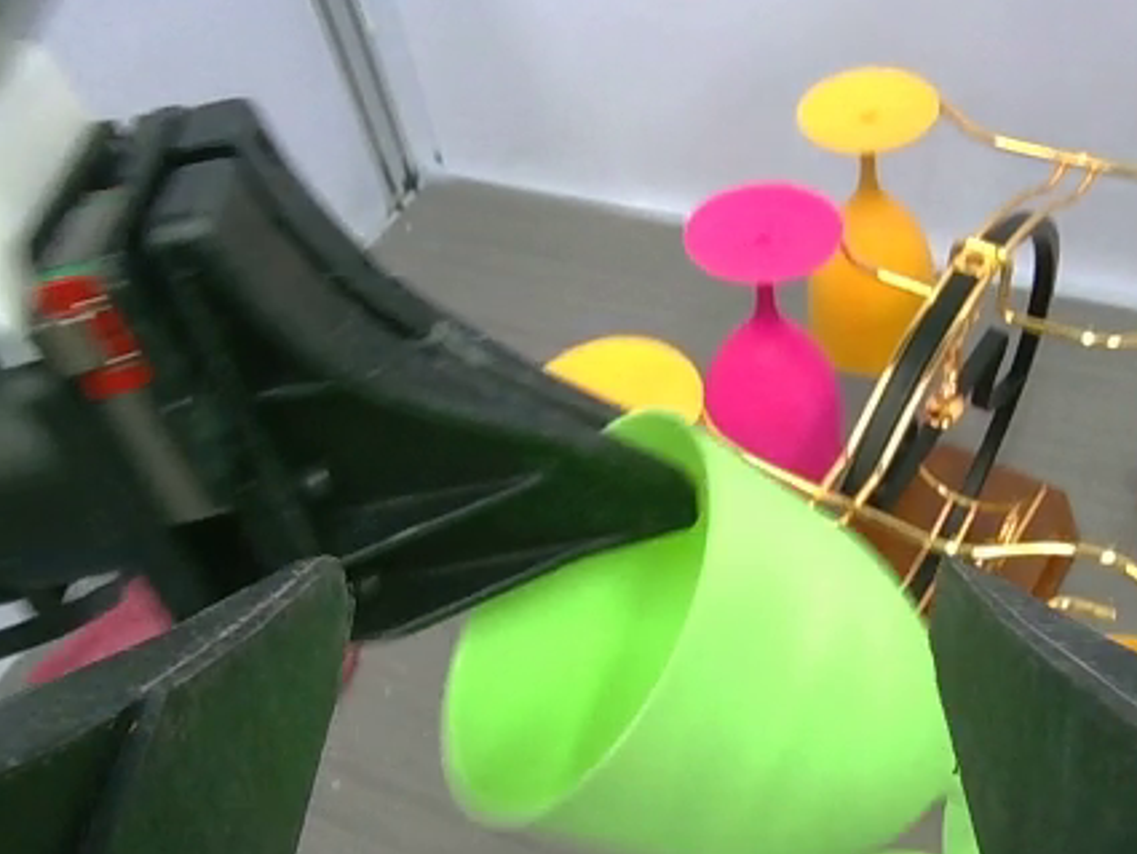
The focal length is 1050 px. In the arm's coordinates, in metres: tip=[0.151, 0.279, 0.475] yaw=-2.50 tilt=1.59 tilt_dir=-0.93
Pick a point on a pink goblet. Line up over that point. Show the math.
Pink goblet: at (761, 234)
Spot straight below the gripper: (656, 668)
Error right in the image ~ 0.027 m
Error up in the image ~ 0.327 m
Image right, in the arm's axes = (cos(yaw), sin(yaw)) = (cos(-2.50), sin(-2.50)) = (-0.801, -0.598)
Image up, in the arm's axes = (-sin(yaw), cos(yaw)) = (0.598, -0.801)
Move = error right * image right + error up * image up = 0.027 * (-0.801, -0.598) + 0.327 * (0.598, -0.801) = (0.174, -0.278) m
Goal = tip + move = (0.151, 0.279) + (0.174, -0.278) = (0.325, 0.001) m
Length of the move = sqrt(0.174**2 + (-0.278)**2) = 0.328 m
Lined up before the move (within 0.02 m)? 0.328 >= 0.02, so no
